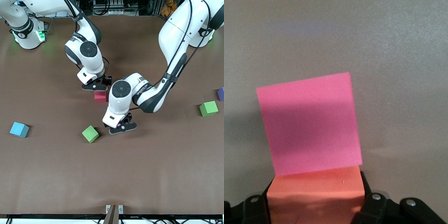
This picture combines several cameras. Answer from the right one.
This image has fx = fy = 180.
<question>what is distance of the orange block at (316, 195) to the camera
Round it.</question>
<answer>0.11 meters or so.</answer>
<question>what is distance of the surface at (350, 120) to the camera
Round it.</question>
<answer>0.11 meters or so.</answer>
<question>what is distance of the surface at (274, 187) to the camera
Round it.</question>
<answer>0.11 meters or so.</answer>
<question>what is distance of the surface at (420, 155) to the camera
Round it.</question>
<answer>0.18 meters or so.</answer>
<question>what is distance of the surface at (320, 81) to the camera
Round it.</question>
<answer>0.11 meters or so.</answer>
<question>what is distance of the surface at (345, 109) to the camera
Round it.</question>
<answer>0.11 meters or so.</answer>
